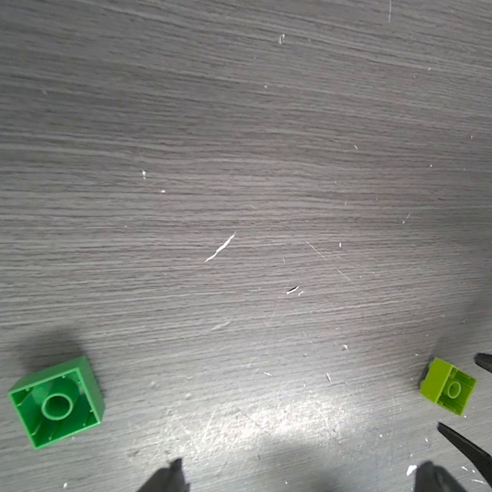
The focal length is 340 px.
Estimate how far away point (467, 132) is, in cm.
26.8
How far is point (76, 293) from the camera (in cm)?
18.8
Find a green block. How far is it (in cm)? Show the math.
Pixel: (57, 400)
Endpoints: (44, 369), (71, 434)
Size in the image = √((71 - 44)² + (434 - 369)²) = 70 px
Physical size ≈ 3.4 cm
Depth = focal length · physical size / size in the image = 340 · 3.4 / 70 = 16.5 cm
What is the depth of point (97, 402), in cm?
18.6
